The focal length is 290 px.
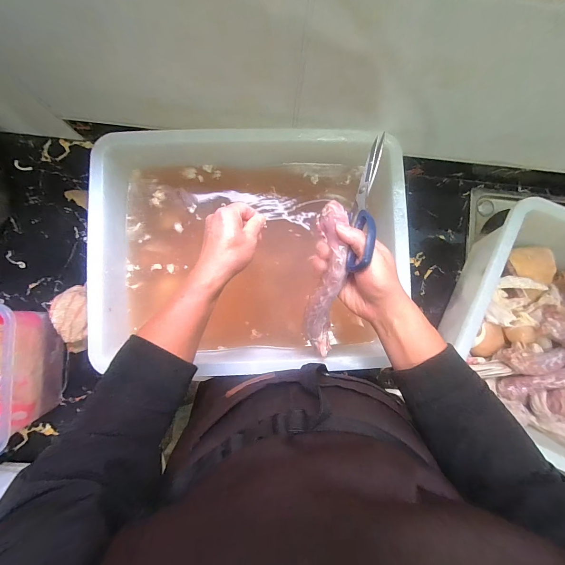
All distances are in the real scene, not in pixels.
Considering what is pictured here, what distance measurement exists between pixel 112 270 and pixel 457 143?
2.102 feet

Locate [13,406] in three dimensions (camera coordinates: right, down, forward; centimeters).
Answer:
(-41.9, 19.4, 45.5)

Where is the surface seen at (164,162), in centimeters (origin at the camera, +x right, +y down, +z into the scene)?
(-20.4, -20.7, 50.4)

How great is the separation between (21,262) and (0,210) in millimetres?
98

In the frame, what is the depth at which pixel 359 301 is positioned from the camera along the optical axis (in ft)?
1.198

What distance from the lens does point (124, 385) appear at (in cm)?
30.0

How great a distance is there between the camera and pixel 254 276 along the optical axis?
0.537m

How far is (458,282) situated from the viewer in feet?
2.001

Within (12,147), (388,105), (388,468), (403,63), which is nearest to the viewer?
(388,468)

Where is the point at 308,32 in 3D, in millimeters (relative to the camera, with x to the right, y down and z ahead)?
(28, -269, 315)

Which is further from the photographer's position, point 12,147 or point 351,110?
point 12,147

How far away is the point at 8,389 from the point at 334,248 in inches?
20.73

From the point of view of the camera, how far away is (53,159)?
1.839 feet

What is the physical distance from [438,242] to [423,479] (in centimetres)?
51.7

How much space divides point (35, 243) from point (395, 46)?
2.237ft

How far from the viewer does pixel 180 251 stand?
20.58 inches

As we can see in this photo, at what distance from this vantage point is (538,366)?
48.1cm

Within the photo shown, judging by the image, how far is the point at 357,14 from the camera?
11.73 inches

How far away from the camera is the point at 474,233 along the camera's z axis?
62.3 cm

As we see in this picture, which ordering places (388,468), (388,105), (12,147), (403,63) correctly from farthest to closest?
(12,147) → (388,105) → (403,63) → (388,468)

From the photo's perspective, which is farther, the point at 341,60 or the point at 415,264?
the point at 415,264

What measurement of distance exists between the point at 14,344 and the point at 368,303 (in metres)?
0.528

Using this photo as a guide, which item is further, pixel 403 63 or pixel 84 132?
pixel 84 132
